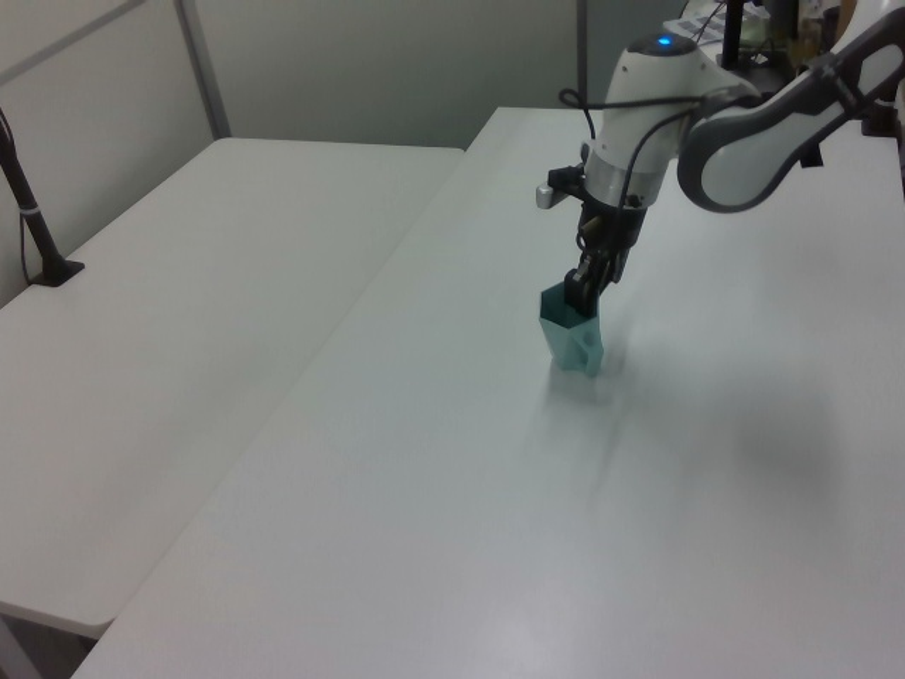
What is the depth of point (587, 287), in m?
1.049
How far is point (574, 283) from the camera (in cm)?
105.4
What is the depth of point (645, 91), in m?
0.896
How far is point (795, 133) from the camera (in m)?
0.826
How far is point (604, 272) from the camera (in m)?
1.057
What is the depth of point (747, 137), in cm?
83.1
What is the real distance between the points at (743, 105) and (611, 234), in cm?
20.6
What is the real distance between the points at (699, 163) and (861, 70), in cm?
16.3
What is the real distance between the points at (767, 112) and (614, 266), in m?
0.298
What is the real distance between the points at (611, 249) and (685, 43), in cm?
25.8
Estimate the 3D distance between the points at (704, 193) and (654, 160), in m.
0.102
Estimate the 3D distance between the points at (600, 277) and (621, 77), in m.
0.255
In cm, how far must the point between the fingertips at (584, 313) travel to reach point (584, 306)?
2.5
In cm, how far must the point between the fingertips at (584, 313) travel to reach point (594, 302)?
3.0
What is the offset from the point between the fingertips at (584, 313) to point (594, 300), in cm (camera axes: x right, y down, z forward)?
0.8, -1.5, -2.8
